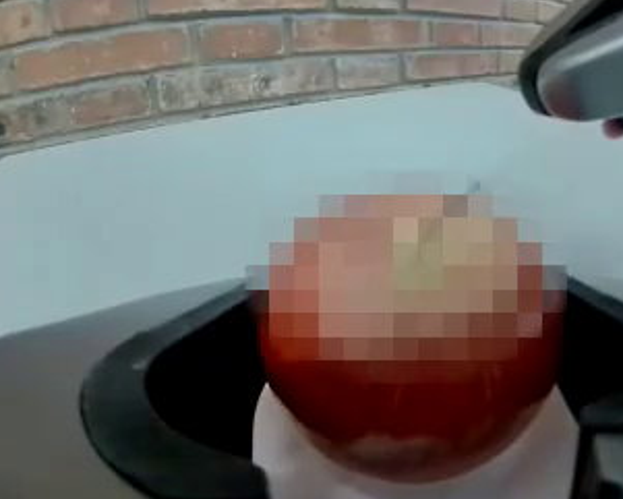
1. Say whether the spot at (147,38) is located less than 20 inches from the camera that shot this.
yep
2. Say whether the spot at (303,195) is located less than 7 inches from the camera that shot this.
nope
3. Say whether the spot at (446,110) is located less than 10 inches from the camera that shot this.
nope
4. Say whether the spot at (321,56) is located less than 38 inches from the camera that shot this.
yep
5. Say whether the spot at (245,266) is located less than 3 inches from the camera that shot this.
nope
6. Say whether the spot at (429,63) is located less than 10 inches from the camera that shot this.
nope
